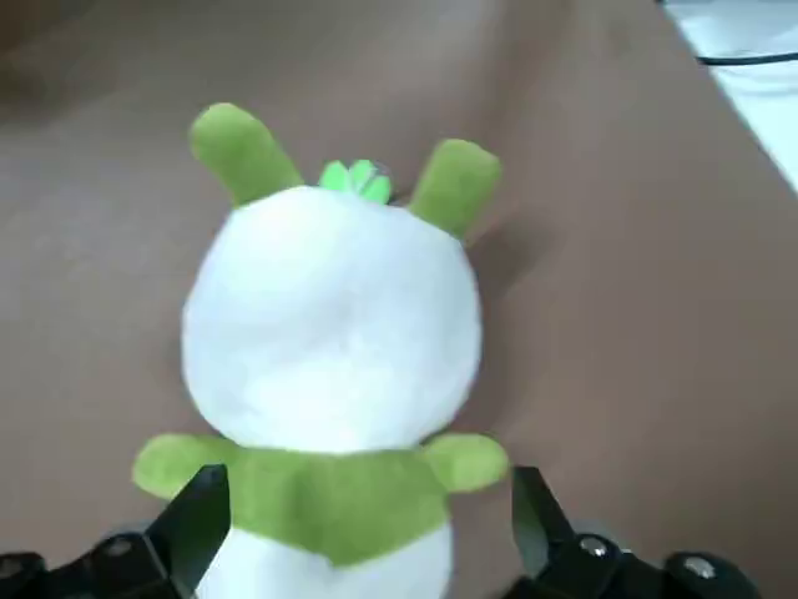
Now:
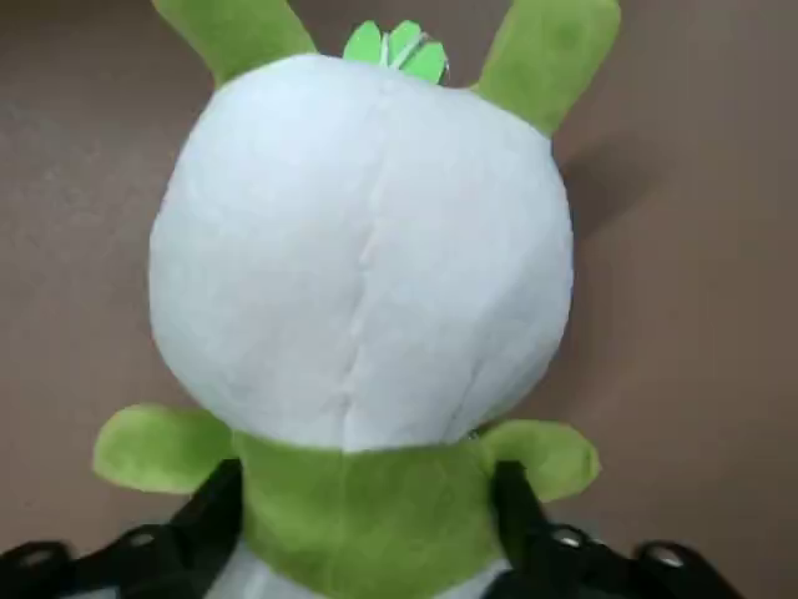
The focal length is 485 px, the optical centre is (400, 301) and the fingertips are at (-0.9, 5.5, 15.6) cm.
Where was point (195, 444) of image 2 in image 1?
[209, 458]
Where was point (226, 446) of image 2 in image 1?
[234, 457]
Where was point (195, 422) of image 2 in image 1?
[210, 442]
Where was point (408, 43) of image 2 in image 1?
[364, 176]
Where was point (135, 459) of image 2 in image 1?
[163, 471]
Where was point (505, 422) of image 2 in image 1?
[441, 436]
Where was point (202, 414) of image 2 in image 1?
[216, 437]
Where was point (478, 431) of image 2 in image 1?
[423, 442]
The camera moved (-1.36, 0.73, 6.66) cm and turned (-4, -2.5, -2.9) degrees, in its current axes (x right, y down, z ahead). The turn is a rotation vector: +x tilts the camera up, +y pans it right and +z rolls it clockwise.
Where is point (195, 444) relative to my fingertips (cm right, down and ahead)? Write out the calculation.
Match in image 1: (209, 458)
Lens distortion: small
With the camera's turn undone = (209, 458) rotated by (4, 2.5, 2.9) degrees = (230, 410)
Disparity in x = 230 - 195 = 35 px
Pixels from centre = 230 - 400 = -170 px
Depth = (focal length × move right - pixels from centre × move ahead) / disparity = (485 × (-1.36) - (-170) × 6.66) / 35 = (-659.6 - (-1132.2)) / 35 = 472.6 / 35 = 13.5 cm
Right of the camera = (x - centre x) × depth / focal length = (195 - 400) × 13.5 / 485 = -5.7 cm
Down from the camera = (y - centre y) × depth / focal length = (444 - 301) × 13.5 / 485 = 4.0 cm
Offset = (right, down, depth) - fingertips = (-5.7, 4.0, 13.5) - (-0.9, 5.5, 15.6) = (-4.8, -1.5, -2.1) cm
Between the fingers? maybe
